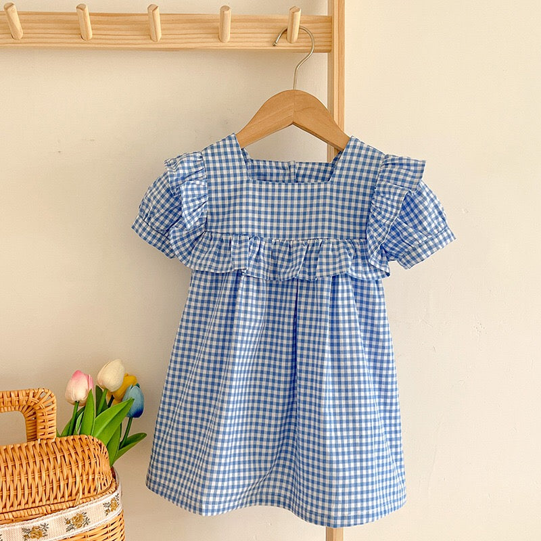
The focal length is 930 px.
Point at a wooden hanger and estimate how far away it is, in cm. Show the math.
Pixel: (294, 114)
Edge pixels: (251, 118), (331, 114)
Apparent span = sqrt((331 - 251)^2 + (118 - 114)^2) = 80 px
Real span ≈ 10.6 cm
Distance = focal length * real span / apparent span = 930 * 10.6 / 80 = 123.2 cm
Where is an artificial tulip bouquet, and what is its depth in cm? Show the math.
Pixel: (105, 408)
Edge pixels: (98, 372), (115, 459)
Apparent span = sqrt((115 - 98)^2 + (459 - 372)^2) = 89 px
Real span ≈ 11.8 cm
Distance = focal length * real span / apparent span = 930 * 11.8 / 89 = 123.3 cm
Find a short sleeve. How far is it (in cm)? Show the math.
Pixel: (404, 215)
Edge pixels: (402, 157), (407, 268)
Apparent span = sqrt((407 - 402)^2 + (268 - 157)^2) = 111 px
Real span ≈ 14.4 cm
Distance = focal length * real span / apparent span = 930 * 14.4 / 111 = 120.6 cm
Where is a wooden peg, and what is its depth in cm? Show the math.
Pixel: (154, 22)
Edge pixels: (152, 4), (157, 40)
Apparent span = sqrt((157 - 152)^2 + (40 - 4)^2) = 36 px
Real span ≈ 4.9 cm
Distance = focal length * real span / apparent span = 930 * 4.9 / 36 = 126.6 cm
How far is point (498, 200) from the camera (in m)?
1.35
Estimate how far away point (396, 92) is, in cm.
133.8
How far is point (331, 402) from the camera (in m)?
1.20
